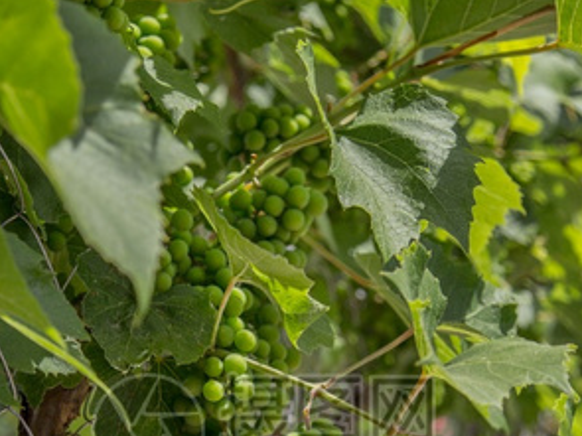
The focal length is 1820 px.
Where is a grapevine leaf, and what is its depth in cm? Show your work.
Pixel: (115, 156)
Edge pixels: (79, 6), (143, 310)
Size in the image = sqrt((143 - 79)^2 + (310 - 6)^2) = 311 px
Actual size: about 15.4 cm
Distance from the camera = focal length * actual size / size in the image = 1820 * 15.4 / 311 = 90.1 cm
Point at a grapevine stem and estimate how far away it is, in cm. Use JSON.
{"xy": [401, 433], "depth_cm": 131.2}
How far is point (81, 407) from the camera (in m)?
1.271
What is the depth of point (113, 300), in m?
1.152
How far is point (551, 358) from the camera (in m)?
1.214
